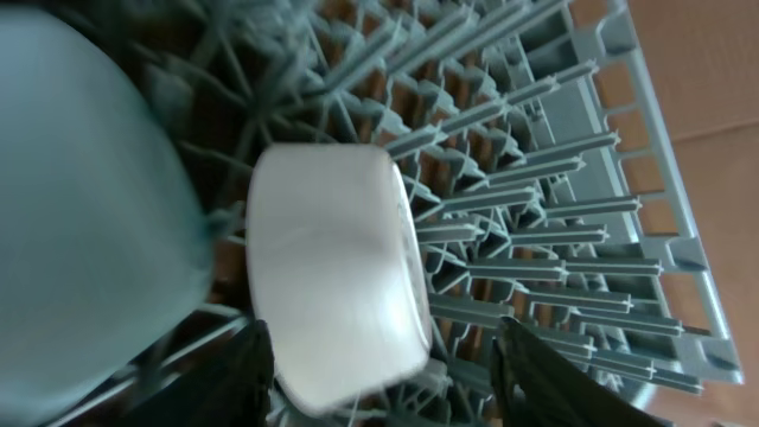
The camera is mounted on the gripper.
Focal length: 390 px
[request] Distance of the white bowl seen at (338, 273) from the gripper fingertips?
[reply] roughly 3.9 cm
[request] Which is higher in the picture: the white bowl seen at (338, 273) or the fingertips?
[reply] the white bowl seen at (338, 273)
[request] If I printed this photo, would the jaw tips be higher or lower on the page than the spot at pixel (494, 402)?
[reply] higher
